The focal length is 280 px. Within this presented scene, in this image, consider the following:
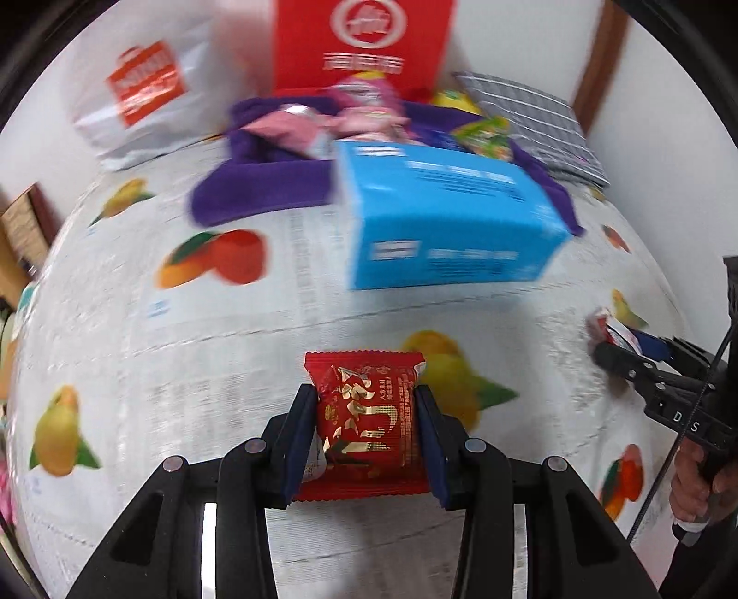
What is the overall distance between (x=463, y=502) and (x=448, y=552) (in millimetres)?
75

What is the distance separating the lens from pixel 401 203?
12.9cm

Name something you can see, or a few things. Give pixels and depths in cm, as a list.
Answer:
- red snack packet (366, 423): 9.6 cm
- fruit-print tablecloth (230, 349): 13.9 cm

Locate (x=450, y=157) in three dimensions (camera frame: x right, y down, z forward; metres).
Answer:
(0.059, -0.110, 0.162)

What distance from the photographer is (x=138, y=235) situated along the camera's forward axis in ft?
0.570

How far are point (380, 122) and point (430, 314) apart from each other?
0.173m

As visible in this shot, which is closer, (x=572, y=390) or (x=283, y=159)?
(x=572, y=390)

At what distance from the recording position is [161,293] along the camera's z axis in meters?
0.150

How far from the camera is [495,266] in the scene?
0.562ft

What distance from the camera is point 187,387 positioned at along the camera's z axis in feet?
0.409

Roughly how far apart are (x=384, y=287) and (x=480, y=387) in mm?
81

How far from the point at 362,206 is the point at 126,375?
16.3 cm

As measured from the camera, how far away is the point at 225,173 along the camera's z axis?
6.49 inches

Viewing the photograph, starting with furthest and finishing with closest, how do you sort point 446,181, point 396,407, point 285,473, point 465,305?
point 465,305, point 446,181, point 396,407, point 285,473

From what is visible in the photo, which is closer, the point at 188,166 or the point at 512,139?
the point at 188,166

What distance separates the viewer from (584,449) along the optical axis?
0.127 m

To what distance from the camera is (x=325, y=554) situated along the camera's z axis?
93 mm

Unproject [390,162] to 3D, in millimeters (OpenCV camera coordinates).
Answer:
(15, -91, 145)
